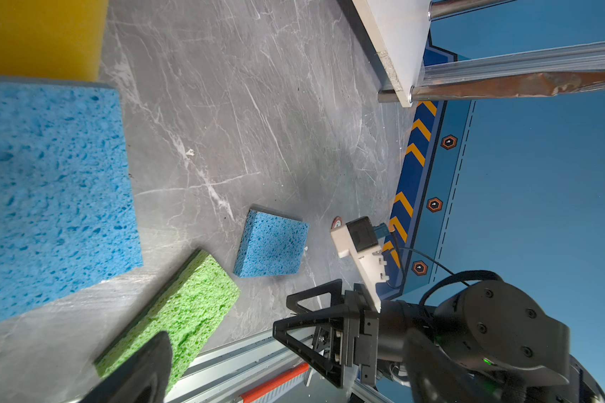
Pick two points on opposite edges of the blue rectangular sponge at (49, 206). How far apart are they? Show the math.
True span ≈ 12.2 cm
Edges: (49, 83), (49, 301)
Apparent span = 301 - 83 = 218 px
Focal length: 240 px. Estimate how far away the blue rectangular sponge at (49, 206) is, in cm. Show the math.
Depth = focal length × true span / apparent span = 240 × 12.2 / 218 = 13.4 cm
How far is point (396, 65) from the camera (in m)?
0.393
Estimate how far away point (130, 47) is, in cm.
16.9
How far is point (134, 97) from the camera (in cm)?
17.7
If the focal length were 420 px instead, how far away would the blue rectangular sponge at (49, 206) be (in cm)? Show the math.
Depth = focal length × true span / apparent span = 420 × 12.2 / 218 = 23.5 cm
